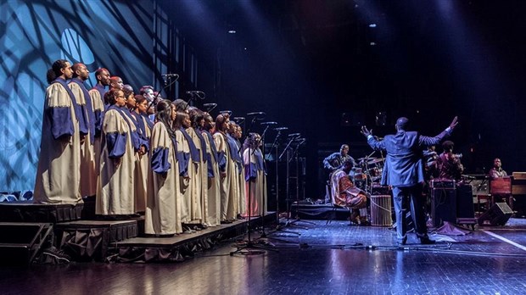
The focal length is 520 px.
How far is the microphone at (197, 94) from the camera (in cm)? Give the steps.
Opposite edges: (186, 92), (205, 96)
Real size across the line of sight ≈ 27.8 cm
Size in pixels = √((205 - 186)² + (96 - 92)²) = 19 px
Depth = focal length · real size / size in pixels = 520 · 27.8 / 19 = 760.8 cm
